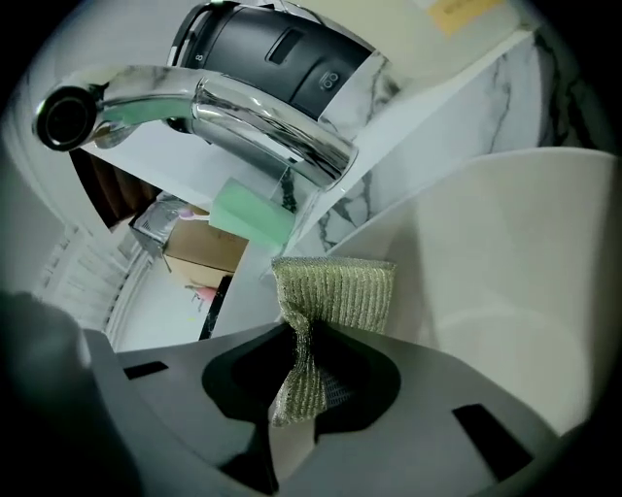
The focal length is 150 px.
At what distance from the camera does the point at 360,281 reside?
0.103 meters

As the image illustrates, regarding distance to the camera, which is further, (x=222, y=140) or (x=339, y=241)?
(x=222, y=140)

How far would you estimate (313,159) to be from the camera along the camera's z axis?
0.104m

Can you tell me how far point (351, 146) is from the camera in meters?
0.102

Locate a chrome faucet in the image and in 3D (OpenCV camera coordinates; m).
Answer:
[243, 120], at (-0.048, -0.095, 0.083)

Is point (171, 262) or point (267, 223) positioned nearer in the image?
point (267, 223)

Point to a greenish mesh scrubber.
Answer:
(330,290)

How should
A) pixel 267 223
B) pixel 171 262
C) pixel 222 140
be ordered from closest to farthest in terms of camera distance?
1. pixel 267 223
2. pixel 222 140
3. pixel 171 262

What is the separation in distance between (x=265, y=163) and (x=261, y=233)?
45.3 centimetres

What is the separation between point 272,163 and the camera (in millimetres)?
480

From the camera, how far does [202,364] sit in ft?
0.129

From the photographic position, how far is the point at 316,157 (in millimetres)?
103

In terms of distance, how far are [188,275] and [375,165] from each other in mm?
869

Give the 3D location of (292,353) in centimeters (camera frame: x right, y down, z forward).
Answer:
(-1.2, 7.8, 9.5)

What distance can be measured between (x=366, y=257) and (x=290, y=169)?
0.131 metres

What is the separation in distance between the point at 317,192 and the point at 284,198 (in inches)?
2.35

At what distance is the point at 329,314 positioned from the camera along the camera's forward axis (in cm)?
10.3

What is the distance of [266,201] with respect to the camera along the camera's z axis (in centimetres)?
16.8

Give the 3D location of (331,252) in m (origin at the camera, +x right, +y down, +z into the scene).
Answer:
(0.018, 0.003, 0.113)
